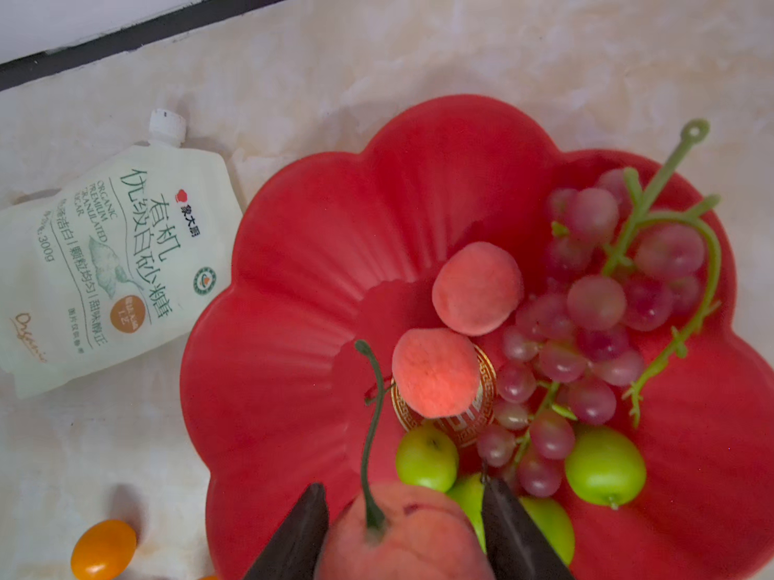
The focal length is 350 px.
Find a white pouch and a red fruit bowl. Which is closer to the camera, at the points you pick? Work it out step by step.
White pouch: at (99, 266), depth ≈ 25.2 cm
Red fruit bowl: at (353, 225), depth ≈ 18.6 cm
Compare the depths: 18.6 < 25.2
Answer: red fruit bowl
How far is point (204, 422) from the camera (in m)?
0.179
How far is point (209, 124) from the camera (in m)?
0.246
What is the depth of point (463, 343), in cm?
16.8
